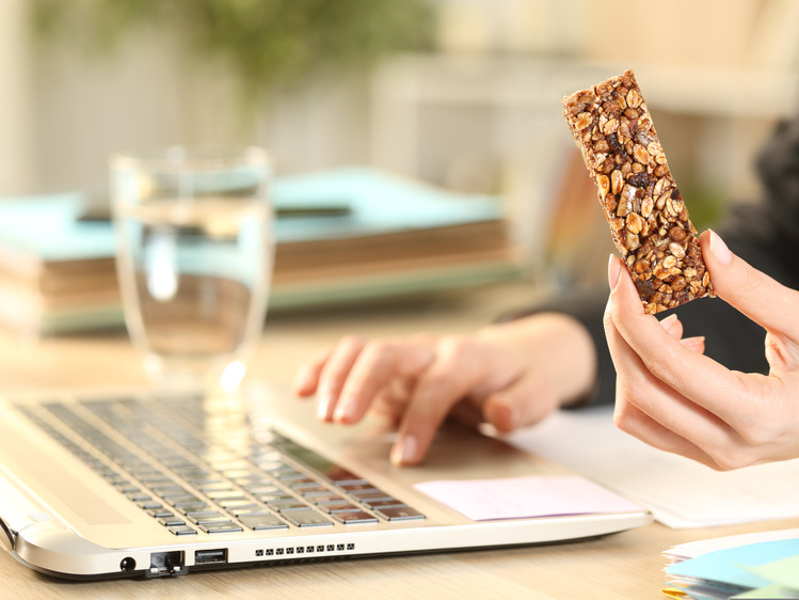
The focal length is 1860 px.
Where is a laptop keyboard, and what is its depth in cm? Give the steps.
Position in the image: (211, 469)
Edge pixels: (19, 408), (422, 517)
Apparent size = √((422 - 19)² + (517 - 408)²) = 417 px
True size ≈ 17.1 cm
Distance from the camera = focal length × true size / apparent size = 1860 × 17.1 / 417 = 76.3 cm
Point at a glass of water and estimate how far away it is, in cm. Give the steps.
Position in the image: (193, 261)
Edge pixels: (191, 150), (197, 389)
Apparent size = √((197 - 191)² + (389 - 150)²) = 239 px
True size ≈ 12.4 cm
Distance from the camera = focal length × true size / apparent size = 1860 × 12.4 / 239 = 96.5 cm
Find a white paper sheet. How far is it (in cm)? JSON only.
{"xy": [715, 489], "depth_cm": 79.4}
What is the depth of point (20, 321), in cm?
110.3
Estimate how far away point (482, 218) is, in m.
1.23
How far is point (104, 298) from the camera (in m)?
1.10
